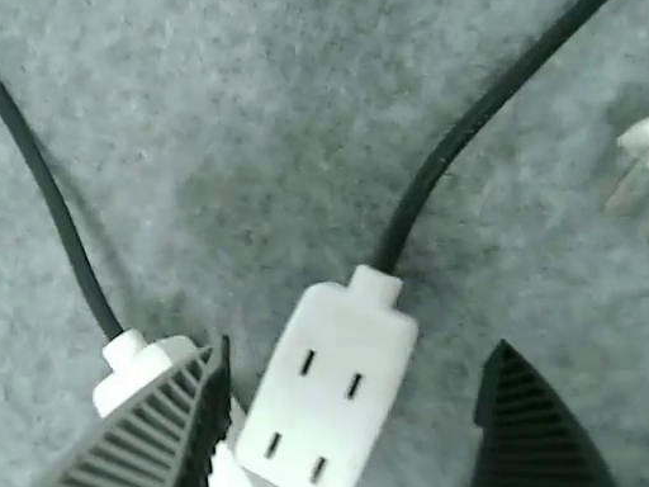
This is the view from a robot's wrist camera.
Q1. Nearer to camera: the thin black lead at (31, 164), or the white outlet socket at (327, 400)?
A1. the white outlet socket

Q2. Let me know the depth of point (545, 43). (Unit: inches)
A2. 5.3 in

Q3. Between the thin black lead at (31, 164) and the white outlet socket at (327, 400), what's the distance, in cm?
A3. 11.8 cm

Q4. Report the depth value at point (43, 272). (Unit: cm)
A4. 17.3 cm

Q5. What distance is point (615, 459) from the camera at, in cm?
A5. 13.0 cm

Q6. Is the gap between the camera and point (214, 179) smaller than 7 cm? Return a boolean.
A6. false

